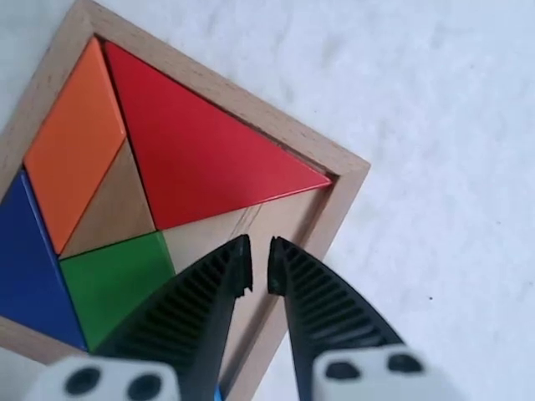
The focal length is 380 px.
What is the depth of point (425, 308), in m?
0.17
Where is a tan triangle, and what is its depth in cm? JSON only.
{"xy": [113, 209], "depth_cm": 14.2}
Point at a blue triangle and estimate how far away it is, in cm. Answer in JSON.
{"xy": [25, 267], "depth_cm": 13.9}
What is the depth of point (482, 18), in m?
0.17
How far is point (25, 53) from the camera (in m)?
0.14
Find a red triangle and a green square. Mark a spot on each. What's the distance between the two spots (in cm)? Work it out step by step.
Red triangle: at (201, 150), depth ≈ 14.6 cm
Green square: at (113, 280), depth ≈ 14.4 cm
Gap across the image ≈ 5.9 cm
Depth gap = 14.6 - 14.4 = 0.2 cm
Distance = √(gap across the image² + depth gap²) = √(5.9² + 0.2²) = 5.9 cm
